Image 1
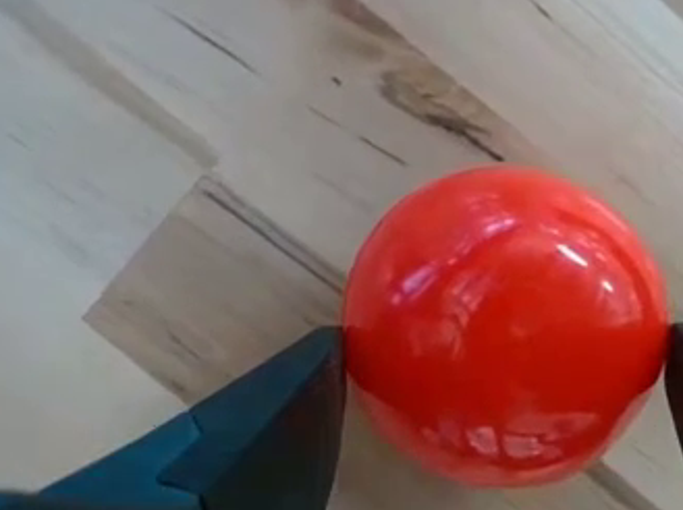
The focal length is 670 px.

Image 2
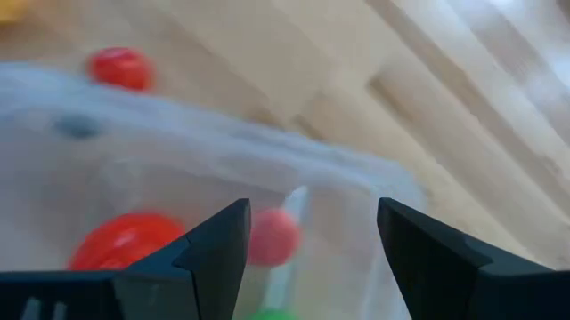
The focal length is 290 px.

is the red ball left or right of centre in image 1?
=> Right
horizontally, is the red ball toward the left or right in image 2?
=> Left
